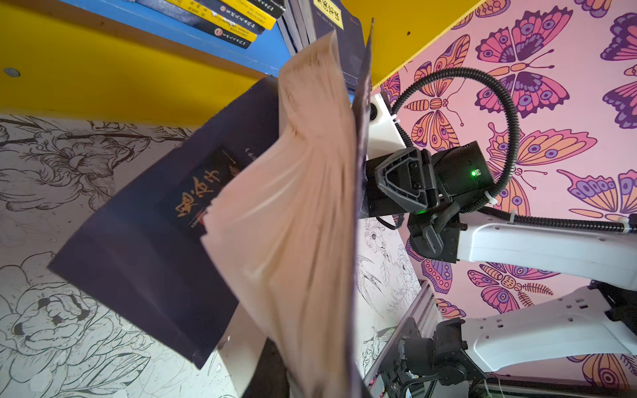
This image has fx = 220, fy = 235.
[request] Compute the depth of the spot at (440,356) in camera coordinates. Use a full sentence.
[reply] Measured from the camera, the spot at (440,356) is 401 millimetres away.
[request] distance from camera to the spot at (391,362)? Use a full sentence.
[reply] The spot at (391,362) lies at roughly 453 millimetres from the camera.
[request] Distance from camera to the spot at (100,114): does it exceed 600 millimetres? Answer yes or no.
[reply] no
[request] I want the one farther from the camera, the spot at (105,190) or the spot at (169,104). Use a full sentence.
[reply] From the camera's viewpoint, the farther of the spot at (105,190) and the spot at (169,104) is the spot at (169,104).
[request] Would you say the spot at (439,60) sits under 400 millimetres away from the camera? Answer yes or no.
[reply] no
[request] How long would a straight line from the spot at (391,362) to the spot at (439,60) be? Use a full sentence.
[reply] The straight-line distance between the spot at (391,362) and the spot at (439,60) is 749 millimetres.
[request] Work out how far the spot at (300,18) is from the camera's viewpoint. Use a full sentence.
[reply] The camera is separated from the spot at (300,18) by 318 millimetres.
